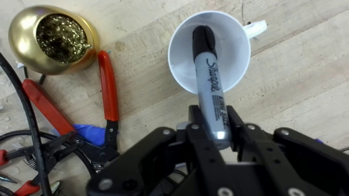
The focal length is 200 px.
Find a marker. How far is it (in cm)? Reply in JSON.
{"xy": [211, 79], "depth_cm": 16.9}
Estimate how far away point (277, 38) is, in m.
0.256
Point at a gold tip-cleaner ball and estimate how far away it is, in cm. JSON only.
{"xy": [27, 40], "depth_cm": 17.2}
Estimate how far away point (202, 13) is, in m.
0.164
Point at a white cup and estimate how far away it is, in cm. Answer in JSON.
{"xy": [234, 51], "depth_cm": 19.3}
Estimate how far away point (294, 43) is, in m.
0.260
